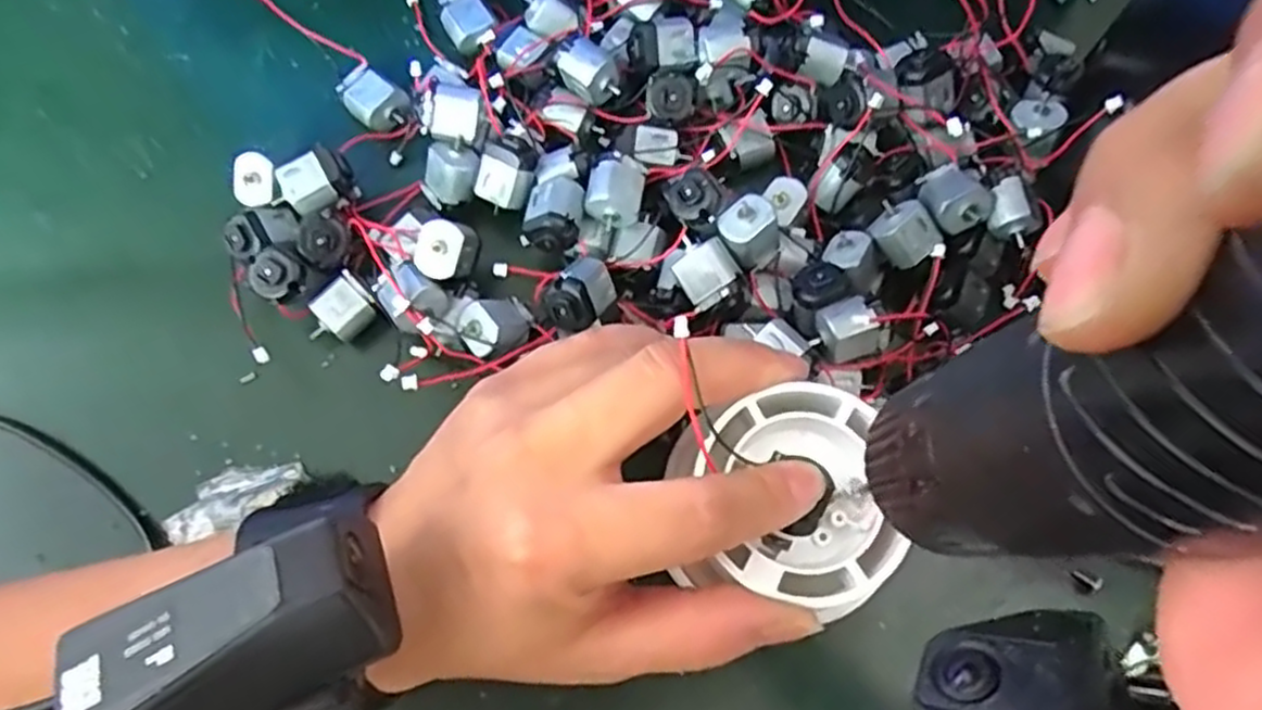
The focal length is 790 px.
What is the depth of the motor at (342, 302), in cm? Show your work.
Opposite edges: (323, 329), (365, 288)
Physical span: about 2.1 cm
Apparent span = sqrt((365 - 323)^2 + (329 - 288)^2) = 59 px
Distance = focal length * physical span / apparent span = 790 * 2.1 / 59 = 28.1 cm
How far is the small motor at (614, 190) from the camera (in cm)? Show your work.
Opposite edges: (614, 153), (614, 227)
Physical span: about 2.6 cm
Apparent span = 227 - 153 = 74 px
Distance = focal length * physical span / apparent span = 790 * 2.6 / 74 = 27.8 cm
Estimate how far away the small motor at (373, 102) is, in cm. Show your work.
Opposite edges: (346, 75), (405, 123)
Physical span: about 2.9 cm
Apparent span = sqrt((405 - 346)^2 + (123 - 75)^2) = 76 px
Distance = focal length * physical span / apparent span = 790 * 2.9 / 76 = 30.1 cm
